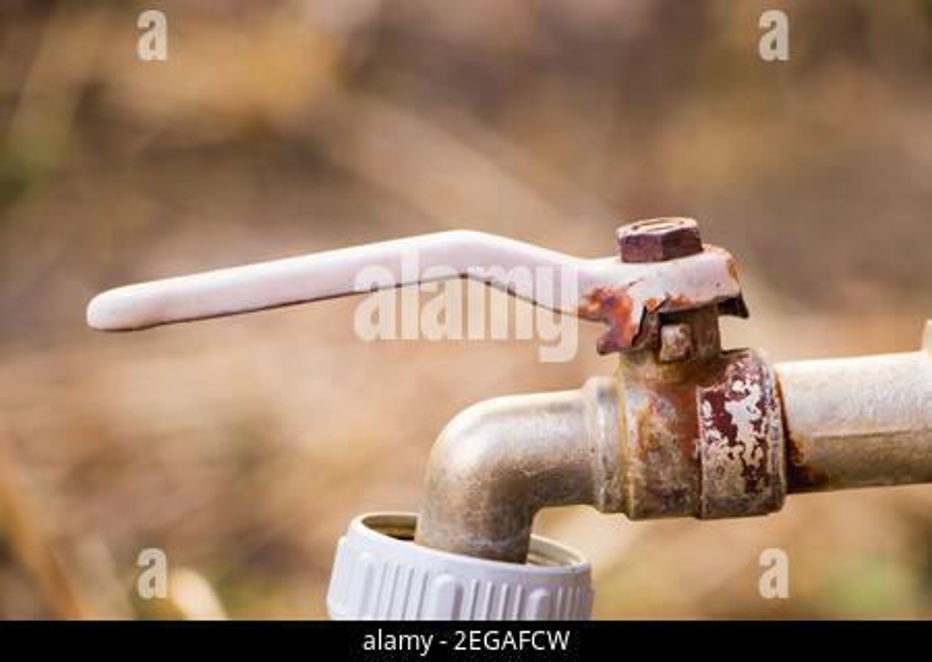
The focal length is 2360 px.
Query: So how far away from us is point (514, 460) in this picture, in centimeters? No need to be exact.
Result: 38 centimeters
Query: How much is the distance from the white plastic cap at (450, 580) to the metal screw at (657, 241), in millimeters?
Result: 63 millimeters
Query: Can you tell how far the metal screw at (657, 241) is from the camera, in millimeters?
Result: 377 millimeters
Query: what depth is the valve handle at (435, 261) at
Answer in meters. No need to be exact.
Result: 0.38 meters
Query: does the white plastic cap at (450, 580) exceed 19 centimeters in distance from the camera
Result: yes
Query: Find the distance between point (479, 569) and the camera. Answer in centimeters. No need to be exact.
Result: 37 centimeters
